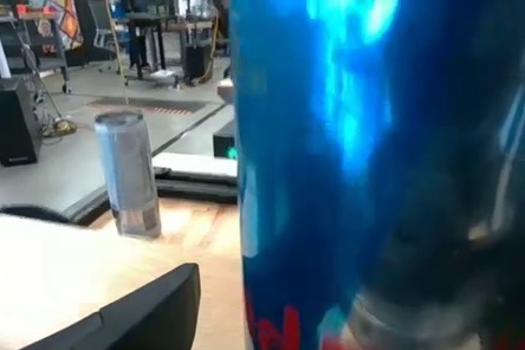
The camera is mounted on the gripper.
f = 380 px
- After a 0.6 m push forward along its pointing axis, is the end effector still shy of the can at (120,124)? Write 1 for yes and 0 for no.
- 0
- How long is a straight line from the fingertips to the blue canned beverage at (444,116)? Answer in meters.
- 0.071 m.
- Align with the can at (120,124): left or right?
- Left.
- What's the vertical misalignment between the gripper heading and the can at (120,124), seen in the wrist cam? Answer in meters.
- 0.006 m up.
